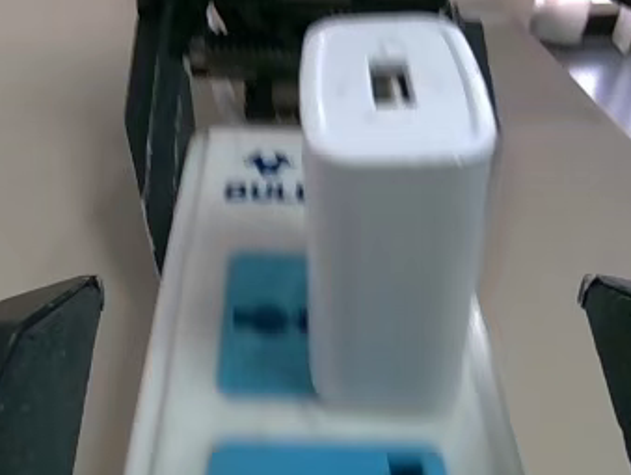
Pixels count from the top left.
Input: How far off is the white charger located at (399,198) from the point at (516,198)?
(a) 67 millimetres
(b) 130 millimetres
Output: (b) 130 millimetres
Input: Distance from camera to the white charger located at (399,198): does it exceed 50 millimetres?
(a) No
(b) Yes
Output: (b) Yes
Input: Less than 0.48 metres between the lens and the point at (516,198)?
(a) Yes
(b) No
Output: (a) Yes
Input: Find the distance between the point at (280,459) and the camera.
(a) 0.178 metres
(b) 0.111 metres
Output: (b) 0.111 metres
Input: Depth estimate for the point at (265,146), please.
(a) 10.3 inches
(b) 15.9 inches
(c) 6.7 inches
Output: (c) 6.7 inches
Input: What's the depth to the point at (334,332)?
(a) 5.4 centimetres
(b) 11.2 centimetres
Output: (b) 11.2 centimetres
